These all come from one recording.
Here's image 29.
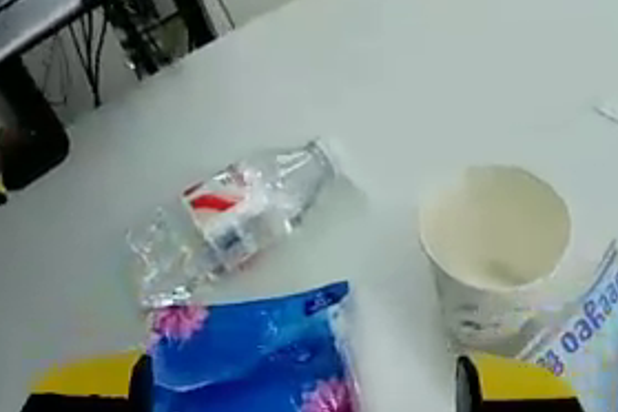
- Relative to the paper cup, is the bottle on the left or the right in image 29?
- left
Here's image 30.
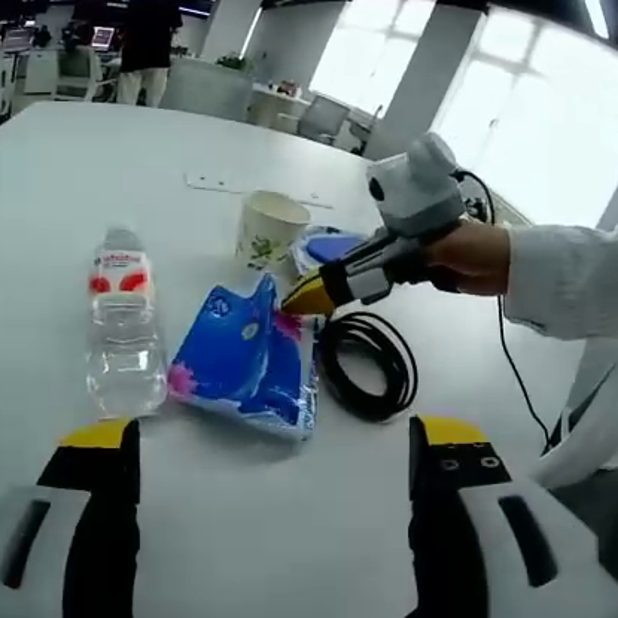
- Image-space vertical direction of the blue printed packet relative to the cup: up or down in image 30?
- down
